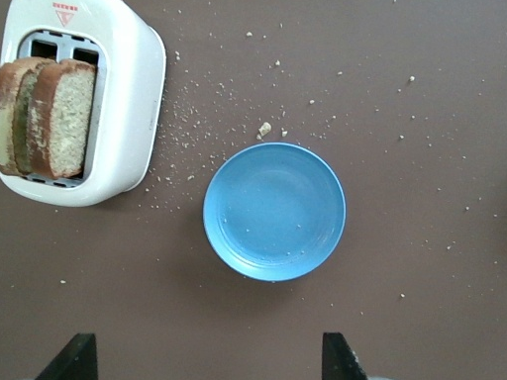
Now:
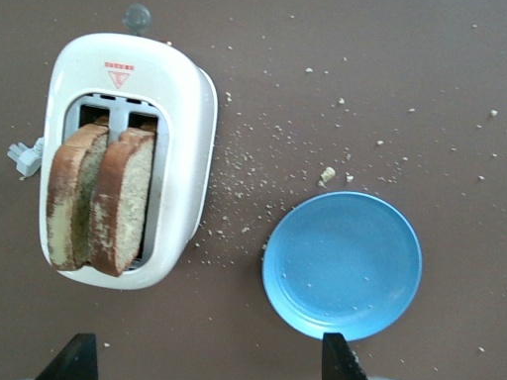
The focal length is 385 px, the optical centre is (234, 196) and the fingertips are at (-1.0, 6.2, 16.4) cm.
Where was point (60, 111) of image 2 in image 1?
[14, 44]
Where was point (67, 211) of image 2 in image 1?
[9, 114]
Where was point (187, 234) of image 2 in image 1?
[127, 163]
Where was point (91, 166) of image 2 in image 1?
[33, 84]
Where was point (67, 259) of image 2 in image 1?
[10, 160]
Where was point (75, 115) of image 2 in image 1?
[27, 49]
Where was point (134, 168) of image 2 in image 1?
[70, 88]
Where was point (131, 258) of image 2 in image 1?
[70, 172]
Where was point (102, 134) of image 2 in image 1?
[48, 63]
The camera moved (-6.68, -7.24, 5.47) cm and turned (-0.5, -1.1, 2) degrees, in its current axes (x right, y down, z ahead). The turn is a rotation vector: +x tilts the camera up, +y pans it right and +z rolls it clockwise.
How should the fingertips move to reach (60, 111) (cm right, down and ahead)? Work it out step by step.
In image 1: (14, 44)
Lens distortion: small
Without the rotation = (14, 44) rotated by (0.5, 1.1, -2) degrees = (18, 49)
Disparity in y = 49 − 111 = -62 px
Pixels from centre = 49 − 196 = -147 px
Depth = (focal length × move down − pixels from centre × move ahead) / disparity = (385 × (-7.24) − (-147) × 5.47) / (-62) = (-2787.4 − (-804.09)) / (-62) = -1983.31 / (-62) = 32.0 cm
Right of the camera = (x − centre x) × depth / focal length = (60 − 234) × 32.0 / 385 = -14.5 cm
Down from the camera = (y − centre y) × depth / focal length = (111 − 196) × 32.0 / 385 = -7.1 cm
Offset = (right, down, depth) − fingertips = (-14.5, -7.1, 32.0) − (-1.0, 6.2, 16.4) = (-13.5, -13.3, 15.6) cm
Between the fingers? no
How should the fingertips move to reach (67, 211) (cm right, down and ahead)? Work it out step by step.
In image 1: (9, 114)
Lens distortion: small
Without the rotation = (9, 114) rotated by (0.5, 1.1, -2) degrees = (16, 119)
Disparity in y = 119 − 211 = -92 px
Pixels from centre = 119 − 196 = -77 px
Depth = (focal length × move down − pixels from centre × move ahead) / disparity = (385 × (-7.24) − (-77) × 5.47) / (-92) = (-2787.4 − (-421.19)) / (-92) = -2366.21 / (-92) = 25.7 cm
Right of the camera = (x − centre x) × depth / focal length = (67 − 234) × 25.7 / 385 = -11.1 cm
Down from the camera = (y − centre y) × depth / focal length = (211 − 196) × 25.7 / 385 = 1.0 cm
Offset = (right, down, depth) − fingertips = (-11.1, 1.0, 25.7) − (-1.0, 6.2, 16.4) = (-10.1, -5.2, 9.3) cm
Between the fingers? no
